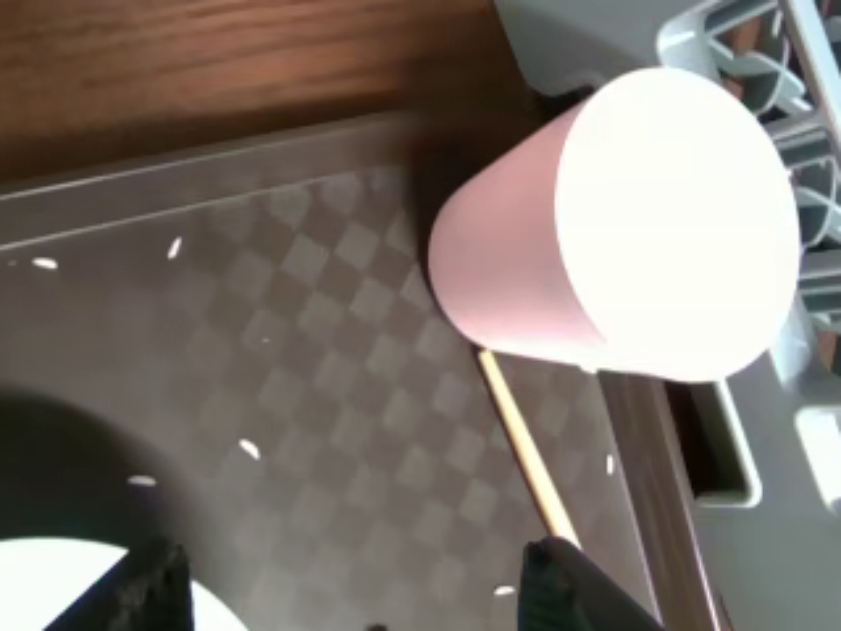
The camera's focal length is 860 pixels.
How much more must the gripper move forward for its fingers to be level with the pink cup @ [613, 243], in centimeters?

11

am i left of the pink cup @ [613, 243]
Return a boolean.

true

